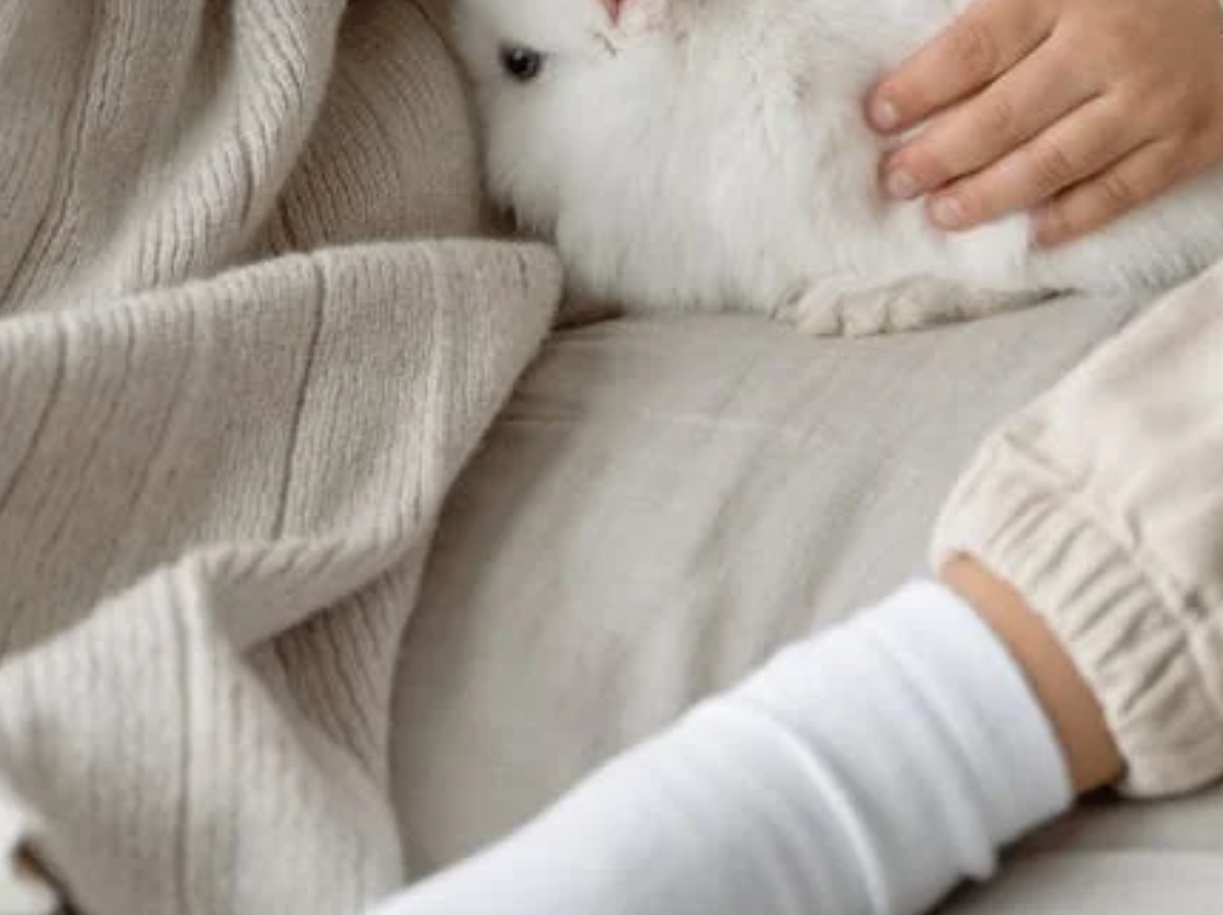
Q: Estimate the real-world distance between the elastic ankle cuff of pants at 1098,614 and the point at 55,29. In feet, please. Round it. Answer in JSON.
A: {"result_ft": 1}
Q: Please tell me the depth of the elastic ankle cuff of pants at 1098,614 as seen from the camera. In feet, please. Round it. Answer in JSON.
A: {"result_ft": 4}
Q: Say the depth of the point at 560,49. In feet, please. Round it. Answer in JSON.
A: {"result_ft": 4}
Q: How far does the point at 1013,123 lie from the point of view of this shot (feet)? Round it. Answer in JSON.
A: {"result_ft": 4}
